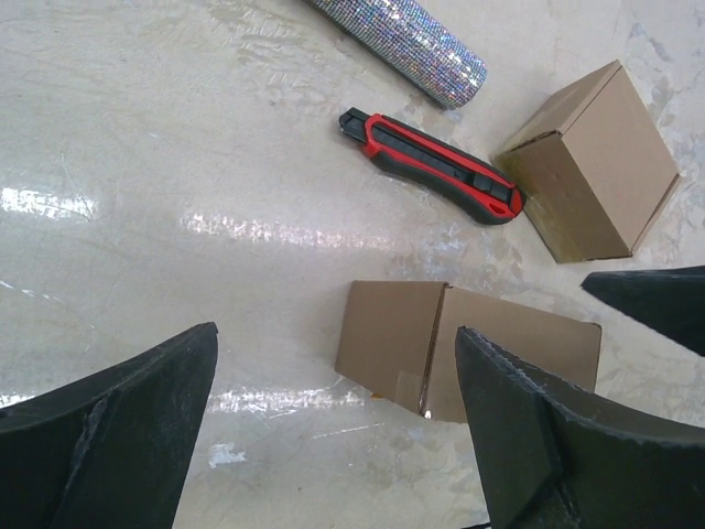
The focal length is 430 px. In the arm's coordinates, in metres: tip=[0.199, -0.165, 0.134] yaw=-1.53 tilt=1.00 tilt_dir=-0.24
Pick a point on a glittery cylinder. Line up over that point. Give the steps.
Glittery cylinder: at (394, 28)
Going straight down, the gripper lands at: (261, 326)
Gap right in the picture: about 0.070 m
Gap up in the picture: about 0.188 m
Picture right, in the arm's axes = (cos(yaw), sin(yaw)) = (cos(-1.53), sin(-1.53)) = (0.041, -0.999)
Picture up, in the arm's axes = (-sin(yaw), cos(yaw)) = (0.999, 0.041)
Move = gap right * picture right + gap up * picture up = 0.070 * (0.041, -0.999) + 0.188 * (0.999, 0.041) = (0.191, -0.062) m
Target = tip + move = (0.199, -0.165) + (0.191, -0.062) = (0.390, -0.227) m
Length of the move = sqrt(0.191^2 + (-0.062)^2) = 0.201 m
Lined up to begin with (within 0.02 m)? 0.201 >= 0.02, so no
